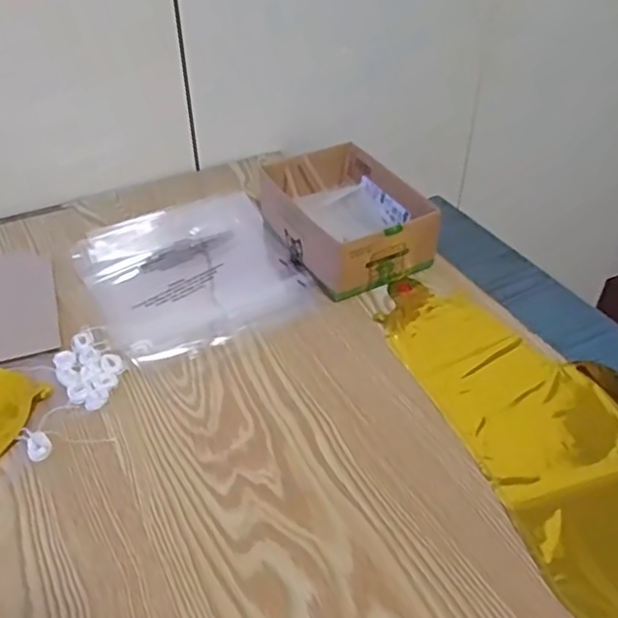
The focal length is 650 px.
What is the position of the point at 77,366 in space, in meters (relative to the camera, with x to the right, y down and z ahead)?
(-0.215, 0.054, 0.582)

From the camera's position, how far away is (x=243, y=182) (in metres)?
0.866

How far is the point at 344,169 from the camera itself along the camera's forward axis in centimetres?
78.6

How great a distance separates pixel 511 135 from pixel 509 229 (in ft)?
0.667

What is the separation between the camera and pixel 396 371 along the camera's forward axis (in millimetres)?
590

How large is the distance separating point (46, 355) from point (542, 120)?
1.099 m

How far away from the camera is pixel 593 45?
123.6 centimetres

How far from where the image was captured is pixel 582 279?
1.501m

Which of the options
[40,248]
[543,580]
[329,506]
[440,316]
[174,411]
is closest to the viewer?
[543,580]

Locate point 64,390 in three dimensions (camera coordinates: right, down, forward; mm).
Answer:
(-219, 74, 561)

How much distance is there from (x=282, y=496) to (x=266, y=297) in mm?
243

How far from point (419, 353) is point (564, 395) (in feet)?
0.420

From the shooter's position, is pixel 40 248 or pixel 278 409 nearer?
pixel 278 409

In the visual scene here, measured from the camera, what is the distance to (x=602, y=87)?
50.15 inches

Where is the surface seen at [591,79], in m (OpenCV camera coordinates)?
(0.526, -0.425, 1.271)

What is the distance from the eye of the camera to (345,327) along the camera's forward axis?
63.0cm

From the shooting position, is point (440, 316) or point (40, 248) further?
point (40, 248)

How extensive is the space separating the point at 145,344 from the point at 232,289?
114mm

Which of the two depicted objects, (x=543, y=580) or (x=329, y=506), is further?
(x=329, y=506)

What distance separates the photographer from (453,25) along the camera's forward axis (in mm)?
1011

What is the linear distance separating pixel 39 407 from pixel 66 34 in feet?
1.384

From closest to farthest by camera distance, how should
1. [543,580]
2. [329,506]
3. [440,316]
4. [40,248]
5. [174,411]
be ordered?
[543,580] → [329,506] → [174,411] → [440,316] → [40,248]

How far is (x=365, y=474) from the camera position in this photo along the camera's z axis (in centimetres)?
50.6
